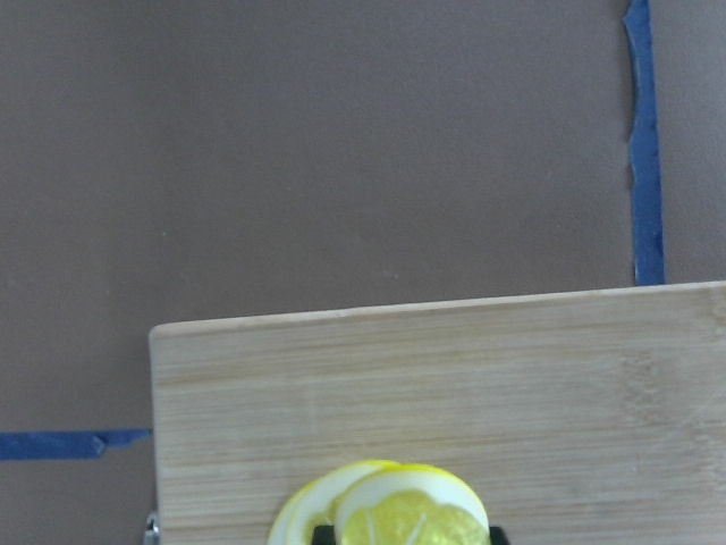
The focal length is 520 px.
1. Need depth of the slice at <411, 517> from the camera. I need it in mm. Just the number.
132
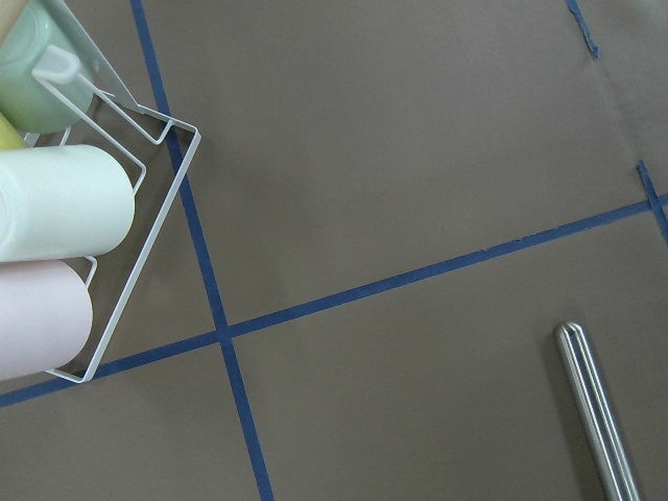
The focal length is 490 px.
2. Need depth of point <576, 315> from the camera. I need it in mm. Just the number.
419
